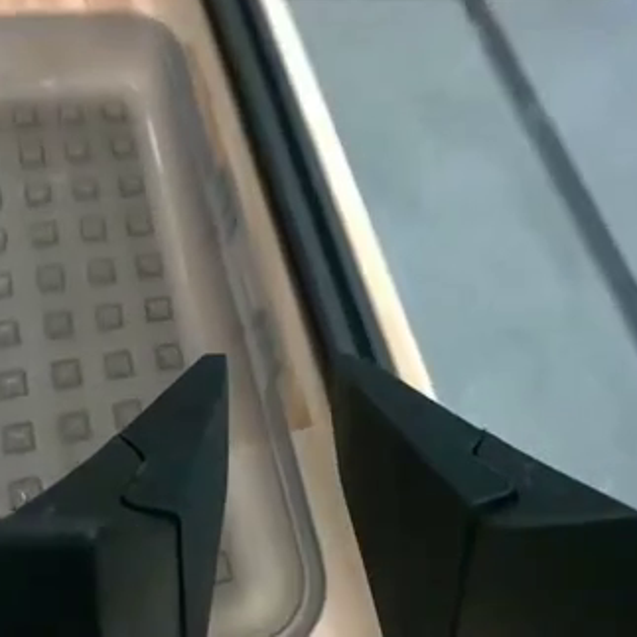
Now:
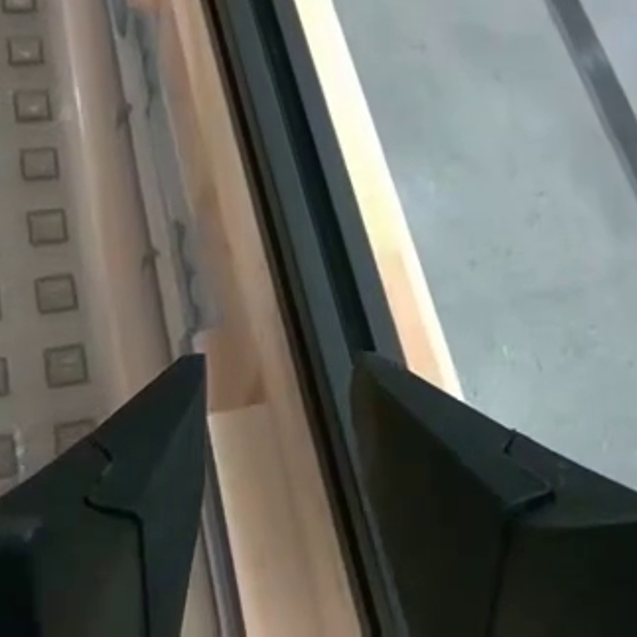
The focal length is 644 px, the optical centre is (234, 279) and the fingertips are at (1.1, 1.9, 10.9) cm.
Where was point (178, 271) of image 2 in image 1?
[261, 340]
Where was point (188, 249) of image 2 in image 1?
[266, 324]
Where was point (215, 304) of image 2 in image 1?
[281, 359]
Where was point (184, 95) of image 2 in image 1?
[245, 211]
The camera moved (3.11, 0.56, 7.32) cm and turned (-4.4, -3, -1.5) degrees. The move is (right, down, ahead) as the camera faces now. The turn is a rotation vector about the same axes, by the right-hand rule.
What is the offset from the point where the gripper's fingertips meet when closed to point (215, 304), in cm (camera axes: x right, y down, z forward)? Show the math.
Same point in image 1: (281, 359)
Lens distortion: small
Without the rotation = (281, 359) rotated by (4.4, 3, 1.5) degrees = (313, 311)
Parallax in x = 313 - 215 = 98 px
Pixels from centre = 313 - 234 = 79 px
Depth = (focal length · move right - pixels from centre · move ahead) / parallax = (644 · 3.11 - 79 · 7.32) / 98 = (2002.84 - 578.28) / 98 = 1424.56 / 98 = 14.5 cm
Right of the camera = (x - centre x) · depth / focal length = (215 - 234) · 14.5 / 644 = -0.4 cm
Down from the camera = (y - centre y) · depth / focal length = (304 - 279) · 14.5 / 644 = 0.6 cm
From the fingertips = (right, down, depth) - fingertips = (-0.4, 0.6, 14.5) - (1.1, 1.9, 10.9) = (-1.5, -1.3, 3.6) cm
Between the fingers? no
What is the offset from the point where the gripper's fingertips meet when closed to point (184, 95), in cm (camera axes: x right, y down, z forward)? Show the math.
Same point in image 1: (245, 211)
Lens distortion: small
Without the rotation = (245, 211) rotated by (4.4, 3, 1.5) degrees = (282, 161)
Parallax in x = 282 - 184 = 98 px
Pixels from centre = 282 - 234 = 48 px
Depth = (focal length · move right - pixels from centre · move ahead) / parallax = (644 · 3.11 - 48 · 7.32) / 98 = (2002.84 - 351.36) / 98 = 1651.48 / 98 = 16.9 cm
Right of the camera = (x - centre x) · depth / focal length = (184 - 234) · 16.9 / 644 = -1.3 cm
Down from the camera = (y - centre y) · depth / focal length = (95 - 279) · 16.9 / 644 = -4.8 cm
From the fingertips = (right, down, depth) - fingertips = (-1.3, -4.8, 16.9) - (1.1, 1.9, 10.9) = (-2.4, -6.7, 6.0) cm
Between the fingers? no
